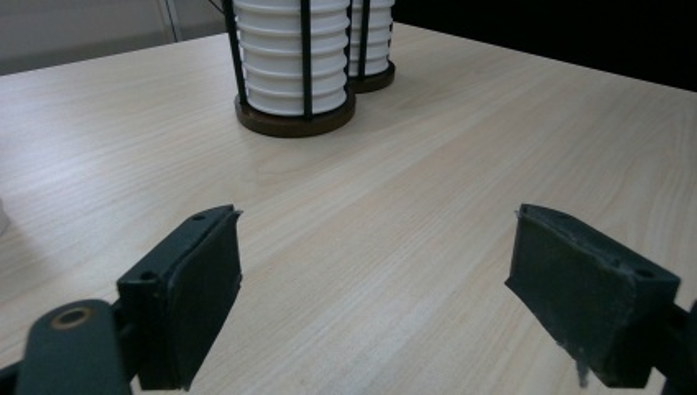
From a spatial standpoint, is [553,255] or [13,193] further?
[13,193]

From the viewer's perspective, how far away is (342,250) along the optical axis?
192 millimetres

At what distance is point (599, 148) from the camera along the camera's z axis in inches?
11.17

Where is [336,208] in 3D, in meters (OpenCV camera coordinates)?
(-0.008, 0.006, 0.219)

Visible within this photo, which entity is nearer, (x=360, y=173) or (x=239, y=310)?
(x=239, y=310)

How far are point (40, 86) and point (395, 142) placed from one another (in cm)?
36.1

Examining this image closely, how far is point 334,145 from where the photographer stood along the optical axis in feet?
0.91

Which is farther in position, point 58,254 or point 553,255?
point 58,254

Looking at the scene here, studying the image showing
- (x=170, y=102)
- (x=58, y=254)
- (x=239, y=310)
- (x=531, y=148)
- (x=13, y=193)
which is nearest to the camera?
(x=239, y=310)

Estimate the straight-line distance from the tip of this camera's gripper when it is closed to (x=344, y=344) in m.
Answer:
0.07

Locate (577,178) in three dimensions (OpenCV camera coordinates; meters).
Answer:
(0.162, -0.014, 0.251)

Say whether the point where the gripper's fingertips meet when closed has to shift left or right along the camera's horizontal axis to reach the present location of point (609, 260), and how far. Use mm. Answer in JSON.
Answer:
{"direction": "right", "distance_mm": 40}

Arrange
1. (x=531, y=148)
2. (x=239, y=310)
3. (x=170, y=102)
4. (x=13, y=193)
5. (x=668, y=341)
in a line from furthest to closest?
(x=170, y=102)
(x=531, y=148)
(x=13, y=193)
(x=239, y=310)
(x=668, y=341)

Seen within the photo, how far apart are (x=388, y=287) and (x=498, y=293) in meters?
0.05

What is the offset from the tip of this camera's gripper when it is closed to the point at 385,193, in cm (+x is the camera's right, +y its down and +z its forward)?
(1.4, -1.0, 11.9)

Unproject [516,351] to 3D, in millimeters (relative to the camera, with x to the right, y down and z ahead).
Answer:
(71, 65, 150)

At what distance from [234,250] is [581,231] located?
0.273ft

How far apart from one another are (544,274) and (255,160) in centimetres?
21.4

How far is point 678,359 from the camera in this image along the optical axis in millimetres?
61

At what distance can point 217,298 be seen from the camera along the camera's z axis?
84mm

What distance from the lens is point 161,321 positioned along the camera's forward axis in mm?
64

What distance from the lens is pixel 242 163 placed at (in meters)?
0.26

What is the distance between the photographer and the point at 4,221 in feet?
0.65

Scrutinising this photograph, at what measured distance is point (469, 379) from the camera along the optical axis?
14.1 centimetres

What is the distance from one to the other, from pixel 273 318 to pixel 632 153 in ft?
0.97

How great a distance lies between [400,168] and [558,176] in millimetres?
112

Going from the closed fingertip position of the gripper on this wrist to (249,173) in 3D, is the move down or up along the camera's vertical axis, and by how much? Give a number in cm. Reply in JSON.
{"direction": "up", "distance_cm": 2.4}
